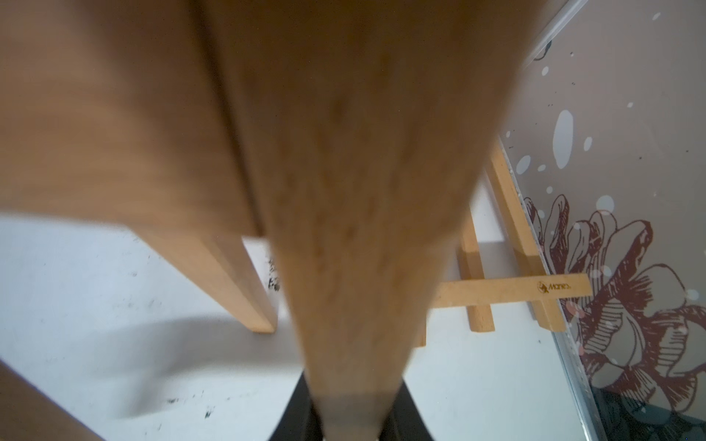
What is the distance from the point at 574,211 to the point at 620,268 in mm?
72

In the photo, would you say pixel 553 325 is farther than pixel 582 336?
No

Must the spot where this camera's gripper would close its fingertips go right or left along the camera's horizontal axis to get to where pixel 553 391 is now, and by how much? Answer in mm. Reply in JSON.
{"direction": "right", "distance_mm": 205}

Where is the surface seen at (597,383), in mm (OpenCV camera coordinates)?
(298, 187, 299)

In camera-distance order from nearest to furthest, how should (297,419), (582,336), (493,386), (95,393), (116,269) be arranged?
(297,419) < (95,393) < (116,269) < (493,386) < (582,336)

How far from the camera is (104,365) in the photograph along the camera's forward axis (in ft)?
0.622

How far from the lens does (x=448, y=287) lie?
0.212 metres

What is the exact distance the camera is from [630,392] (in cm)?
26.7

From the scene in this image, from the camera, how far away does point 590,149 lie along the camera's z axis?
28.2 cm

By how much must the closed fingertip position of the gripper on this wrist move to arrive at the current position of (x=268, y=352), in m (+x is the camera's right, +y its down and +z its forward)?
(-0.071, 0.058, 0.118)

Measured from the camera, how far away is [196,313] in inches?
8.33

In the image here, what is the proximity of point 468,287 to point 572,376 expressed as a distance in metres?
0.174

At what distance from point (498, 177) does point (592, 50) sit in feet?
0.545

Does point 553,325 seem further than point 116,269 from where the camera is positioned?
Yes

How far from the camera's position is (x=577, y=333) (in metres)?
0.317

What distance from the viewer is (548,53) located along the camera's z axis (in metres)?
0.328

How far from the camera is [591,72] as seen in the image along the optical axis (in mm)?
279

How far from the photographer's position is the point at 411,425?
61 millimetres

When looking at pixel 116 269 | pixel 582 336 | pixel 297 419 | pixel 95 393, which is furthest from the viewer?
pixel 582 336

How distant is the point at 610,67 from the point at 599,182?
0.371 feet

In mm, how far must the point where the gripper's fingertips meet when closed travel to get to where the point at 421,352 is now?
173

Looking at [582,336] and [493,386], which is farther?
[582,336]

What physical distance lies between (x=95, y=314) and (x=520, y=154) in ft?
1.714

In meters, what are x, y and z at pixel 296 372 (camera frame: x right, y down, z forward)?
(-0.047, 0.124, 0.213)

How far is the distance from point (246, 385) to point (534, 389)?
276 mm

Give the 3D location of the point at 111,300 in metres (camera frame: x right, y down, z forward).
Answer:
(-0.197, 0.063, 0.203)

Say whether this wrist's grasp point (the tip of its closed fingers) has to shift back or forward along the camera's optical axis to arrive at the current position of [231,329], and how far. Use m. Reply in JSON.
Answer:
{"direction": "forward", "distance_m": 0.118}
